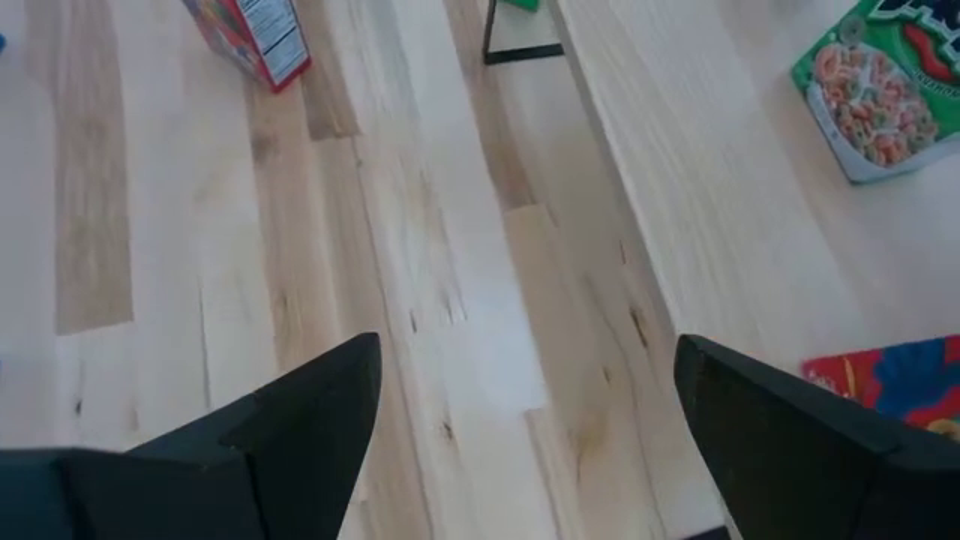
In this wrist-cam shot, should you move up or down to point straight at the green cereal box at 878,72?
(A) up
(B) down
A
Tell me whether the green cereal box at 878,72 sits left of the fingers.
(A) Yes
(B) No
B
How far do I need to slide sideways to line up with the red box at 248,27?
(A) 17.0 cm to the right
(B) 17.0 cm to the left
B
Self-check: in my camera frame, up or down to aim at the red box at 248,27?
(A) down
(B) up
B
Still short of the green cereal box at 878,72 after the jaws advance 8 cm straight ahead?
(A) Yes
(B) No
A
What is the projected distance from the fingertips to the red box at 248,27 along the approach direction?
(A) 95.1 cm
(B) 50.0 cm
(C) 13.8 cm
(D) 26.3 cm
D
